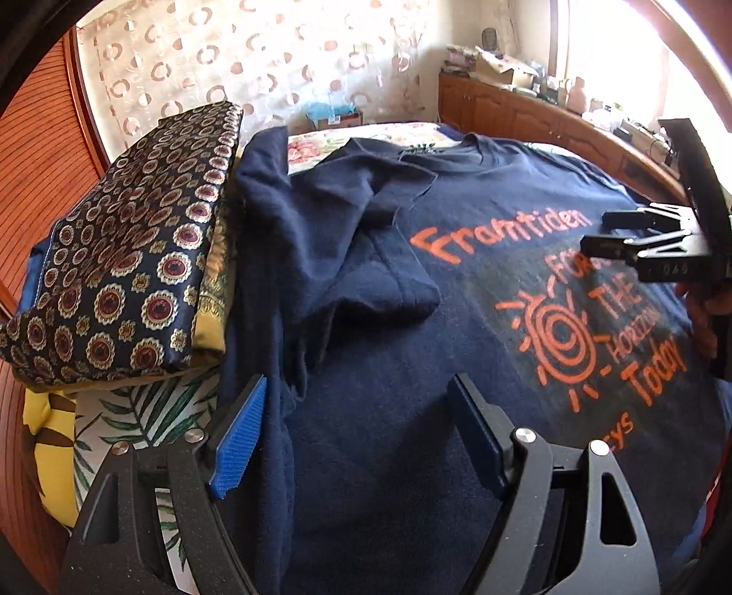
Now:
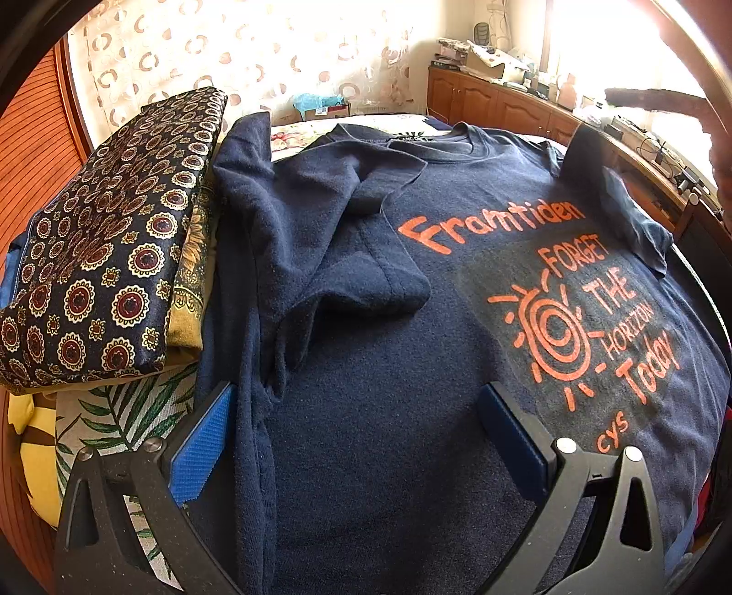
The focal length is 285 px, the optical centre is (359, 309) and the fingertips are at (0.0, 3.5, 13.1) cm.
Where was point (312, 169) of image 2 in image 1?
[328, 182]
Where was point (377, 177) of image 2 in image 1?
[390, 190]
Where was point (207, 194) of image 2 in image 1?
[228, 206]
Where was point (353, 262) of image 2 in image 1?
[368, 271]
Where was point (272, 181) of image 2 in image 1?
[291, 192]
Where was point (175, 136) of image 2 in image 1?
[195, 150]
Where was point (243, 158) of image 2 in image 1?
[263, 169]
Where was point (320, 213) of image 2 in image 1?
[337, 224]
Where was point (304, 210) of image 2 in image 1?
[321, 221]
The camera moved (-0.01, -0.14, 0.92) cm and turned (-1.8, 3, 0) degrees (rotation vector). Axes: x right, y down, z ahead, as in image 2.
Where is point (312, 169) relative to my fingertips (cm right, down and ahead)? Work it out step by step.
In image 1: (328, 182)
Lens distortion: too large to triangulate
Depth by eye ≈ 18.0 cm
Right of the camera ≈ -3.3 cm
Down from the camera ≈ -9.8 cm
Offset = (right, down, depth) − fingertips = (-3.3, -9.8, 18.0) − (0.0, 3.5, 13.1) = (-3.3, -13.3, 4.9) cm
Between the fingers? no
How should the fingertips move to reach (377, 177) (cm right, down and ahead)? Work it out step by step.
In image 1: (390, 190)
Lens distortion: small
With the camera's turn undone = (390, 190) rotated by (1.8, -3, 0) degrees = (375, 180)
Disparity in y = 180 − 177 = 3 px, too small to triangulate
Depth by eye ≈ 17.8 cm
Right of the camera ≈ 1.3 cm
Down from the camera ≈ -8.9 cm
Offset = (right, down, depth) − fingertips = (1.3, -8.9, 17.8) − (0.0, 3.5, 13.1) = (1.3, -12.4, 4.7) cm
Between the fingers? no
